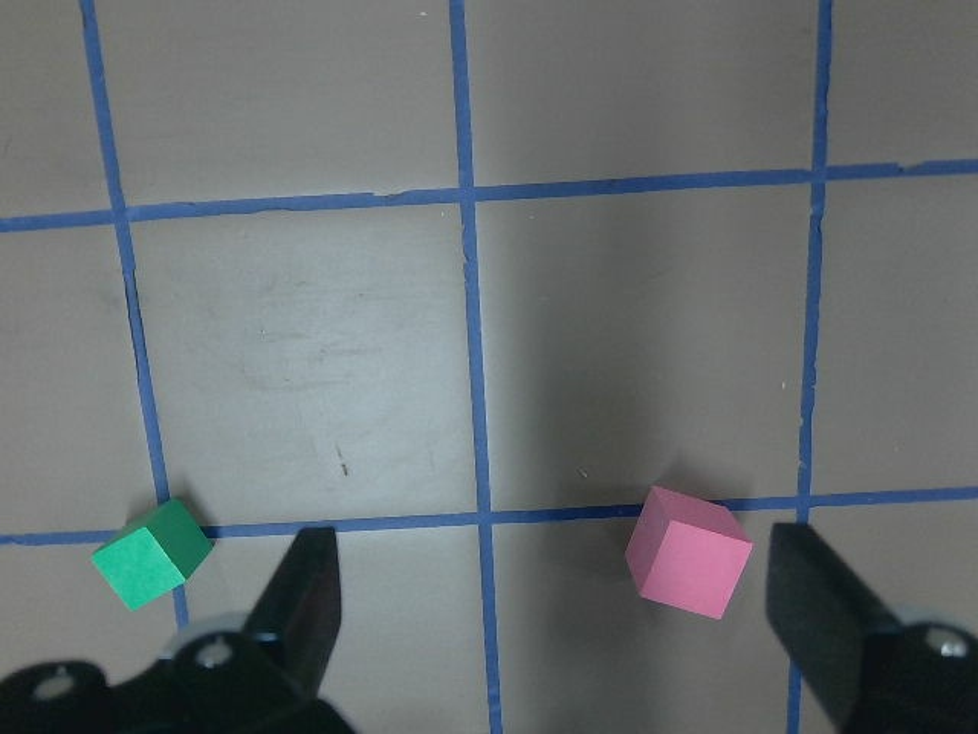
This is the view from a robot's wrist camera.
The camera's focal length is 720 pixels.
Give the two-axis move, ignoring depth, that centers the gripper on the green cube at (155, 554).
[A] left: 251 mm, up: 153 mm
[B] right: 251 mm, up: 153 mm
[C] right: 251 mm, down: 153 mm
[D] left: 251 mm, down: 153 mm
[D] left: 251 mm, down: 153 mm
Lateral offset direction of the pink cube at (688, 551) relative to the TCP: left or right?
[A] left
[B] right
[B] right
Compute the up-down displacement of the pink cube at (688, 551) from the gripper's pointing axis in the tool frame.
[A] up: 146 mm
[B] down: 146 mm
[B] down: 146 mm
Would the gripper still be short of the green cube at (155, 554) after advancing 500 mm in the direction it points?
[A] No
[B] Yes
[A] No
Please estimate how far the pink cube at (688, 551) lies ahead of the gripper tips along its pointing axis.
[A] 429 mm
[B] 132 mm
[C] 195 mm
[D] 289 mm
[D] 289 mm
